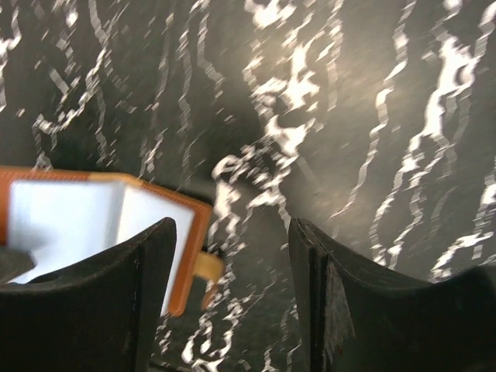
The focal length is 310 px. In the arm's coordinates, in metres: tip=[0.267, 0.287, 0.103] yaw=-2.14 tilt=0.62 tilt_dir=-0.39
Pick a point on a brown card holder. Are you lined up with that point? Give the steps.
Brown card holder: at (198, 263)
Spot straight below the gripper: (249, 180)
Error right in the picture ≈ -0.038 m
Error up in the picture ≈ -0.066 m
Picture right, in the arm's axes = (cos(yaw), sin(yaw)) = (cos(-2.14), sin(-2.14)) = (-0.539, -0.842)
Picture up, in the arm's axes = (-sin(yaw), cos(yaw)) = (0.842, -0.539)
Move = error right * picture right + error up * picture up = -0.038 * (-0.539, -0.842) + (-0.066) * (0.842, -0.539) = (-0.035, 0.068) m
New position = tip + move = (0.267, 0.287) + (-0.035, 0.068) = (0.232, 0.355) m
Length of the move = sqrt((-0.035)^2 + 0.068^2) = 0.076 m
Lined up (within 0.02 m)? 0.076 >= 0.02, so no
